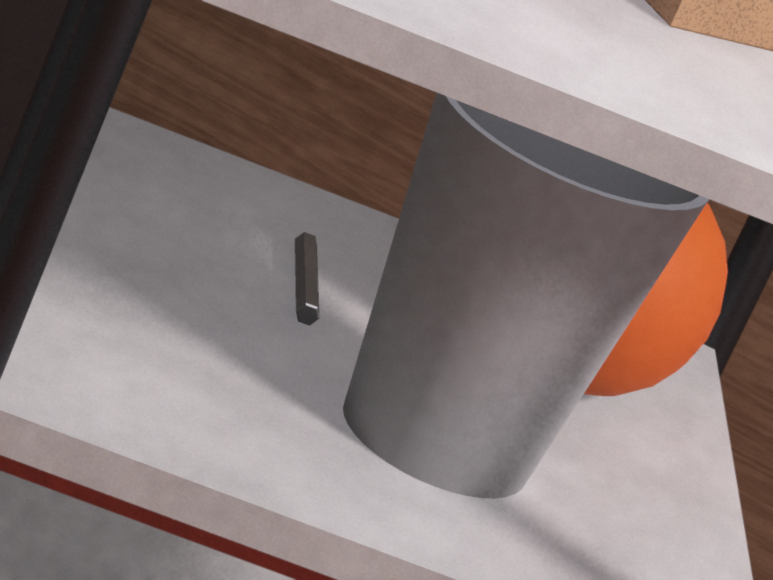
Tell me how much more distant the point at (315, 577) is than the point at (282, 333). Around 2.64 metres.
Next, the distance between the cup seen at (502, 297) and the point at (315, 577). Around 2.75 metres.
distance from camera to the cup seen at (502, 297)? Around 0.95 metres.
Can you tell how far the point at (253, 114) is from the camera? Around 3.75 metres.
